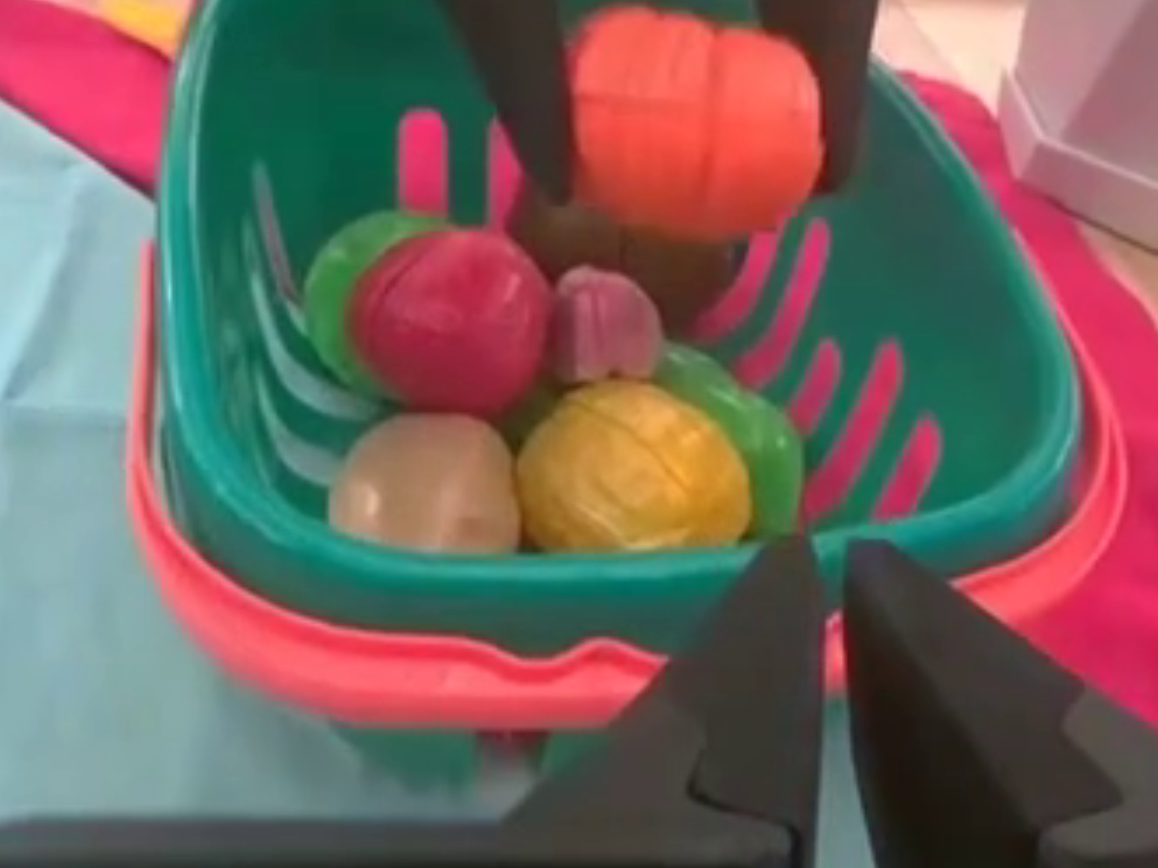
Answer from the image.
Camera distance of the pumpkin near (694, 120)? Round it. approximately 20 cm
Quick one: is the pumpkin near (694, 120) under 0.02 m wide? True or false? false
